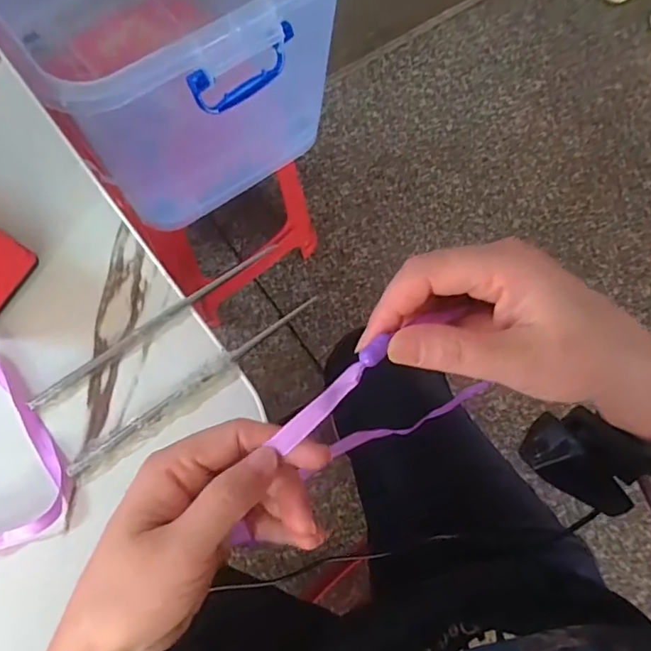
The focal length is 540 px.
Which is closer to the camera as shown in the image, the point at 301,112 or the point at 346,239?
the point at 301,112

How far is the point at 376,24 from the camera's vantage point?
51.84 inches

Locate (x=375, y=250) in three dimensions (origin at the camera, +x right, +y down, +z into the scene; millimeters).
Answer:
(107, -158, 1161)

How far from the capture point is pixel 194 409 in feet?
1.107

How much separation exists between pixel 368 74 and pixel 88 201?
107.3cm

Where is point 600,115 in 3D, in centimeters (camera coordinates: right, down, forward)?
(62.5, -47.5, 125.2)

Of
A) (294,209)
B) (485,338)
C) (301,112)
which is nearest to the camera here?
(485,338)

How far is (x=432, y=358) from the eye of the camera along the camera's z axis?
0.726ft

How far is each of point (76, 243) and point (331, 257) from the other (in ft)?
2.606

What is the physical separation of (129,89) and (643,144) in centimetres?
118.9

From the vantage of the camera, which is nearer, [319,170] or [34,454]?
[34,454]

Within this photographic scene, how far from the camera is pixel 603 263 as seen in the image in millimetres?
1142

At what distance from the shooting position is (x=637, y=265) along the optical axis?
3.776 feet

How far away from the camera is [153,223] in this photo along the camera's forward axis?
0.696 metres

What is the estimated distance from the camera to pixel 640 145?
123.4cm

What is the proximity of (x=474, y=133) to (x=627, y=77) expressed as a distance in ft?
1.250

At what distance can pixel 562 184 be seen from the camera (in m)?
1.197

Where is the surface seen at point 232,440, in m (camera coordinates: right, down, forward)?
(-0.041, 0.051, 0.237)

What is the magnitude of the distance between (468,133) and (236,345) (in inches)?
27.52

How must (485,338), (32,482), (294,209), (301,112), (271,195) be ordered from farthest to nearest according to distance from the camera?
(271,195)
(294,209)
(301,112)
(32,482)
(485,338)

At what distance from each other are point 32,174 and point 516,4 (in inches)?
51.95

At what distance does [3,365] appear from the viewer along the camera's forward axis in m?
0.340

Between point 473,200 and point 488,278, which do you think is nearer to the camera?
point 488,278
